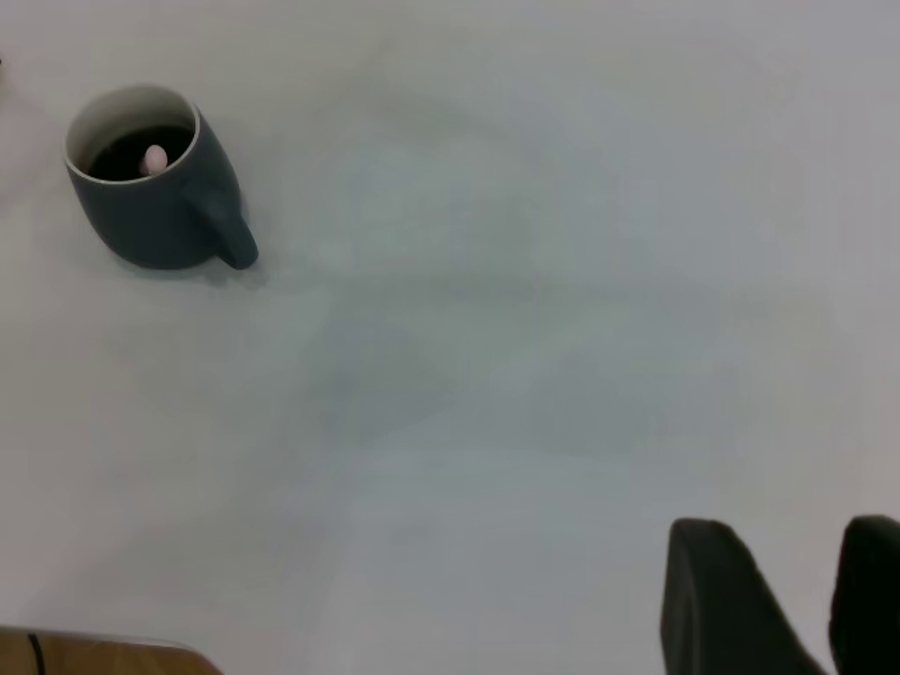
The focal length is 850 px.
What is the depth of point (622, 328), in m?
0.565
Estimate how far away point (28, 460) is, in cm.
51.3
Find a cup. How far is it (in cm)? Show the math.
Position in the image: (148, 211)
Edge pixels: (115, 90), (191, 267)
Size in pixels = √((191 − 115)² + (267 − 90)²) = 193 px
True size ≈ 12.2 cm
Depth = focal length × true size ÷ size in pixels = 850 × 12.2 ÷ 193 = 53.7 cm
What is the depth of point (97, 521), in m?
0.495
